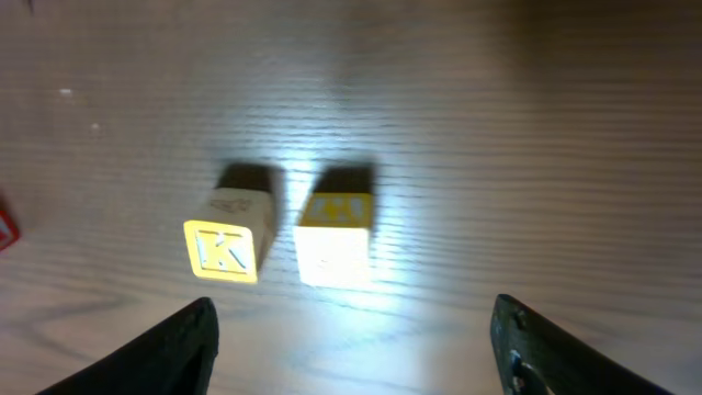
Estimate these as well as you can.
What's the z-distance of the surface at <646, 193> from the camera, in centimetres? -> 14.9
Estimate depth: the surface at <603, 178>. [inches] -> 5.8
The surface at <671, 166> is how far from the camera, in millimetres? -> 142
